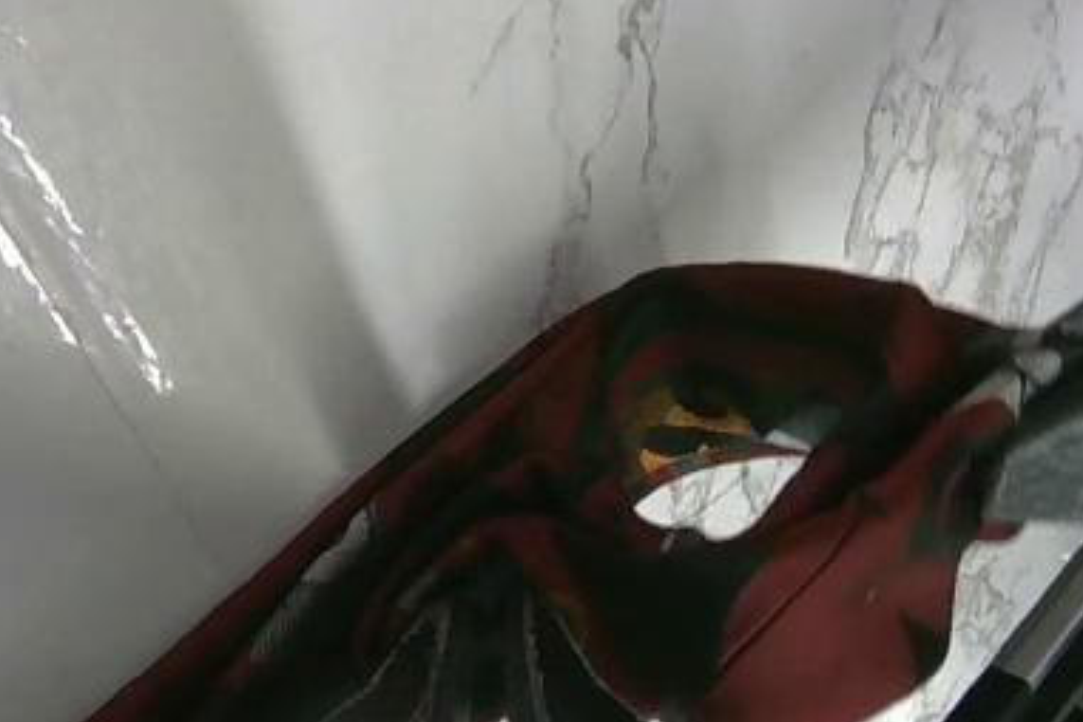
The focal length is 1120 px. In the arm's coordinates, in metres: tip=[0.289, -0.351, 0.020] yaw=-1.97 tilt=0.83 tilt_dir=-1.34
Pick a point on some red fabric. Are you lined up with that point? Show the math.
Red fabric: at (766, 640)
Where the gripper would land if lowered straight down: (424, 580)
Error right in the picture ≈ 0.011 m
Error up in the picture ≈ 0.009 m (measured in the arm's xy plane; from this camera angle, the point appears below the landing spot)
Picture right, in the arm's axes = (cos(yaw), sin(yaw)) = (cos(-1.97), sin(-1.97)) = (-0.389, -0.921)
Picture up, in the arm's axes = (-sin(yaw), cos(yaw)) = (0.921, -0.389)
Move = error right × picture right + error up × picture up = 0.011 × (-0.389, -0.921) + 0.009 × (0.921, -0.389) = (0.004, -0.014) m
New position = tip + move = (0.289, -0.351) + (0.004, -0.014) = (0.293, -0.365) m
Length of the move = √(0.004² + (-0.014)²) = 0.015 m
Lined up (within 0.02 m)? 0.015 < 0.02, so yes
